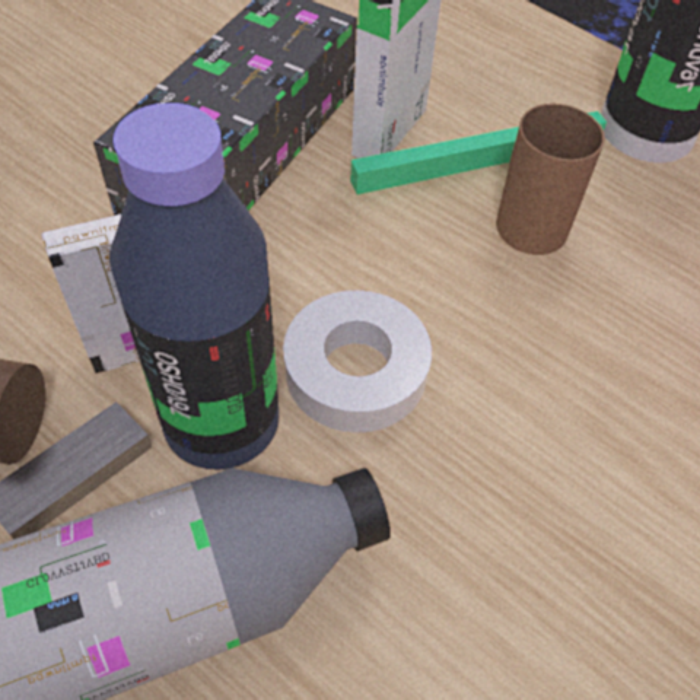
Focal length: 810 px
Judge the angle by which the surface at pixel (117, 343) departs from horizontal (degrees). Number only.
90
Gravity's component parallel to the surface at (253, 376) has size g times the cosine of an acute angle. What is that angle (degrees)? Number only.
0
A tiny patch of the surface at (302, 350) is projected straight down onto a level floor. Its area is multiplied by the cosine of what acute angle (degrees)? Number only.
0
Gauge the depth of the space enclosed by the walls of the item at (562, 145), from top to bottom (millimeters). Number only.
65
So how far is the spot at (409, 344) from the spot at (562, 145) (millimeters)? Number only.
145
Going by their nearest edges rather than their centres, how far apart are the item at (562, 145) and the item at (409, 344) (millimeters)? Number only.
85
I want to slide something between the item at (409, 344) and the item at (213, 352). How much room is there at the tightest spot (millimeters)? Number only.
7
